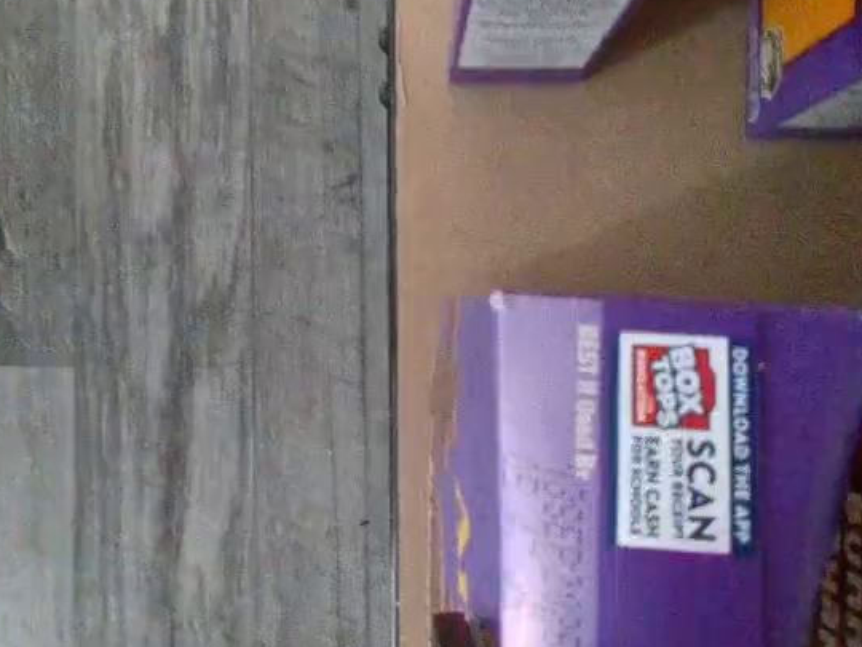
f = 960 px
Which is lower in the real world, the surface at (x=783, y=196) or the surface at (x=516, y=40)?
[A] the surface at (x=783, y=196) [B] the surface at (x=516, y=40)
A
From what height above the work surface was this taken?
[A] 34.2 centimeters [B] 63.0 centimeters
A
